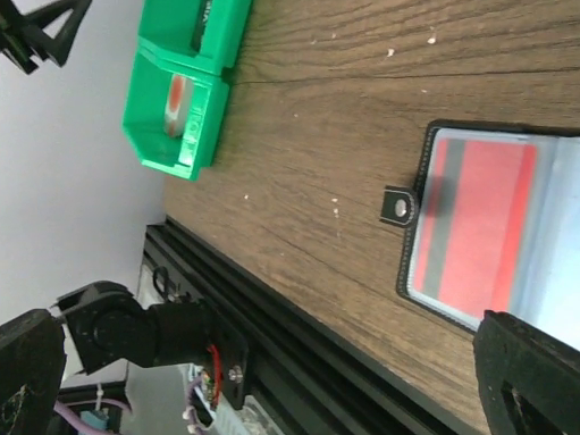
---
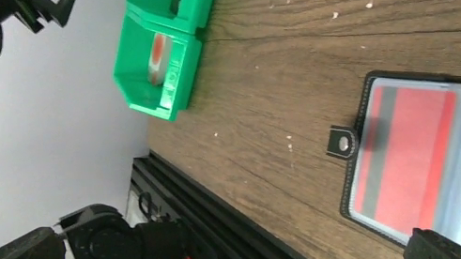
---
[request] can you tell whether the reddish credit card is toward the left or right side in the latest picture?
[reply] right
